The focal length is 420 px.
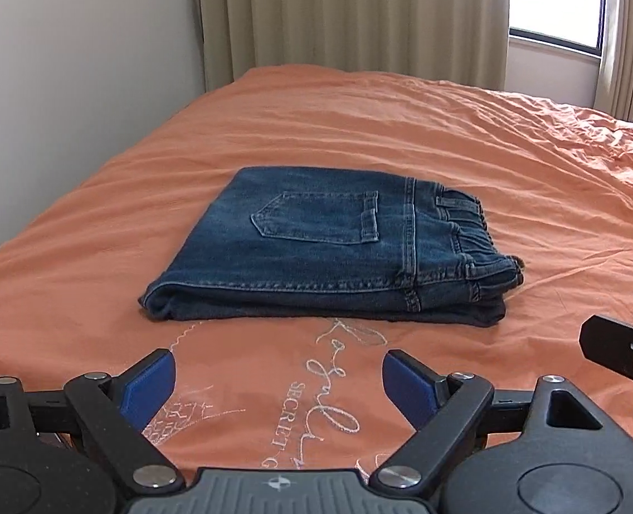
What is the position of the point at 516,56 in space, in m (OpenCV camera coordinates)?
(0.980, -0.956, 1.670)

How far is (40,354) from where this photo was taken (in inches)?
12.97

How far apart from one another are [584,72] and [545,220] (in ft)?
5.696

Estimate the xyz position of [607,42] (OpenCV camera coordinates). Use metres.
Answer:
(1.458, -1.041, 1.461)

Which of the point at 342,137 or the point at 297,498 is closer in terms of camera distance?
the point at 297,498

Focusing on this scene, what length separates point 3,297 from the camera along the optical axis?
39.2 centimetres

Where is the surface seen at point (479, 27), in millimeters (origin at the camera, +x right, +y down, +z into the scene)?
(738, -1005, 1534)

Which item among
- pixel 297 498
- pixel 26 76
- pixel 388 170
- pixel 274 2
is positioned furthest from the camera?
pixel 274 2

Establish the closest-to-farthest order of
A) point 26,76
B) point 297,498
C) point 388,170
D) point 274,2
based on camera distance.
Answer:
point 297,498 → point 388,170 → point 26,76 → point 274,2

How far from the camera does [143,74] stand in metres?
1.468

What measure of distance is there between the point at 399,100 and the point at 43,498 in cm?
104.9

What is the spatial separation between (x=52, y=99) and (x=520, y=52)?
1970 mm

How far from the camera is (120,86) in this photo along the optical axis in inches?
52.51

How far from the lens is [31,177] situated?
0.993 m

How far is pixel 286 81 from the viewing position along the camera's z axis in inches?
42.77

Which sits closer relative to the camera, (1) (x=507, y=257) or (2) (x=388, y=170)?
(1) (x=507, y=257)

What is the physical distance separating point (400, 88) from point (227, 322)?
92.5cm

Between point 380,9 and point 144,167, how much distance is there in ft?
4.869

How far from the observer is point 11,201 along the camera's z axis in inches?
36.48

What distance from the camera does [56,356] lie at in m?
0.330

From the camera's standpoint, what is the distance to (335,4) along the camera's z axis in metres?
1.641

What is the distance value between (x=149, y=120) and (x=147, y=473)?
1758 mm

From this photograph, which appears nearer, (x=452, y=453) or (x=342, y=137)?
(x=452, y=453)
